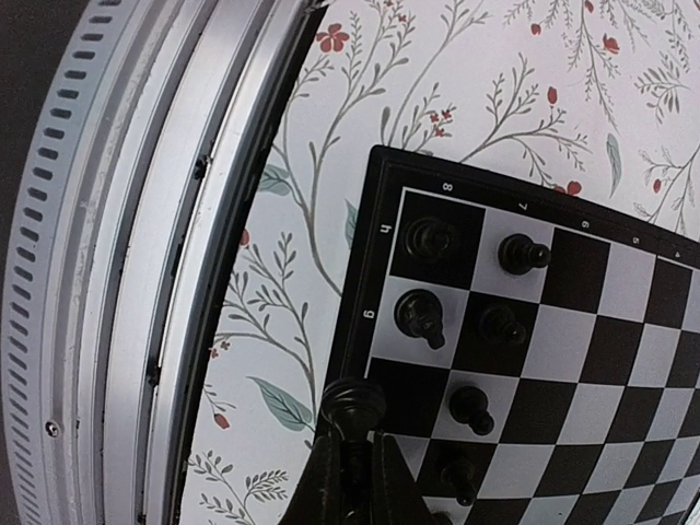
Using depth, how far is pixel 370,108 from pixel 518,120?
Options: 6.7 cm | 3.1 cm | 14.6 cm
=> 6.7 cm
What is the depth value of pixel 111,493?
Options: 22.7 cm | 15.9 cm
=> 15.9 cm
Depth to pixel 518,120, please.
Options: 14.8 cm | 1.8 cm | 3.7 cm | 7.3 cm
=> 14.8 cm
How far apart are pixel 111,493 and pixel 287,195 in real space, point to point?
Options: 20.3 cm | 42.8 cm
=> 20.3 cm
